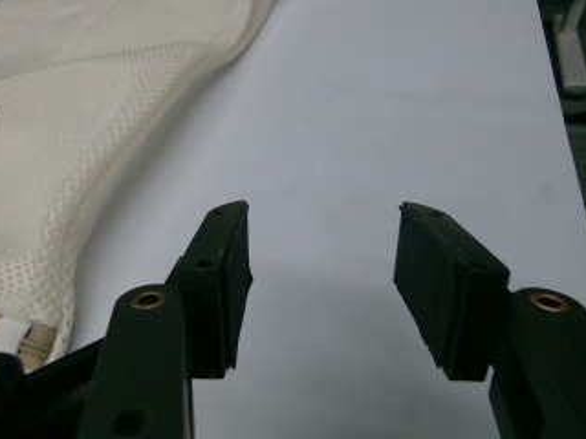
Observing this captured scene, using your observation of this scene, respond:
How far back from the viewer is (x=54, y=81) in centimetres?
26.9

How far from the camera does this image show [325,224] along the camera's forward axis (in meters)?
0.18

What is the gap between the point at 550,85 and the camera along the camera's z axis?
21.9 centimetres

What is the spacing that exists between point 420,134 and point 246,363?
14.3cm

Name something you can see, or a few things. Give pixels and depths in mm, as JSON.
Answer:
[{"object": "bag", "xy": [2, 145], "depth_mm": 250}]

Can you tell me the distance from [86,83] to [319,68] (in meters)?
0.15

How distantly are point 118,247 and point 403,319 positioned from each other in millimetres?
134

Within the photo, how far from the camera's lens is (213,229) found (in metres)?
0.09

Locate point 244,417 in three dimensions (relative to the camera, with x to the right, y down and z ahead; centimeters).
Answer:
(-1.6, 6.7, 13.3)

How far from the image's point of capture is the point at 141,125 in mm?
208

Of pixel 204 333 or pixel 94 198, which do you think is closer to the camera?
pixel 204 333

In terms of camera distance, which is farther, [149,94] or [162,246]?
[149,94]

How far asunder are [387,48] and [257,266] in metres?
0.18

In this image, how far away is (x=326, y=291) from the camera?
0.520 feet

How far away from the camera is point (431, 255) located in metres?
0.09

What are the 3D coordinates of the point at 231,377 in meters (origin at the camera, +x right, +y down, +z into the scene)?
(-0.022, 0.057, 0.142)

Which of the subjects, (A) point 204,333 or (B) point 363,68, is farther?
(B) point 363,68

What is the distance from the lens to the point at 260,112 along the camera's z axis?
24.1cm
